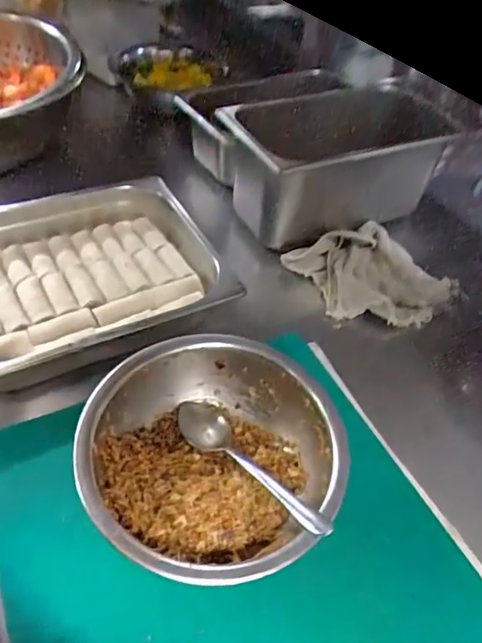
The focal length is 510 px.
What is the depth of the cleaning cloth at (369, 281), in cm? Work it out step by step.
Opposite edges: (281, 255), (458, 293)
Real size ≈ 24.4 cm
Size in pixels = √((458 − 281)² + (293 − 255)²) = 181 px
Distance from the camera = focal length × real size / size in pixels = 510 × 24.4 / 181 = 68.8 cm
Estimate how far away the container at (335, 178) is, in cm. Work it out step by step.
Opposite edges: (234, 181), (457, 135)
Real size ≈ 33.1 cm
Size in pixels = √((457 − 234)² + (181 − 135)²) = 228 px
Distance from the camera = focal length × real size / size in pixels = 510 × 33.1 / 228 = 74.0 cm
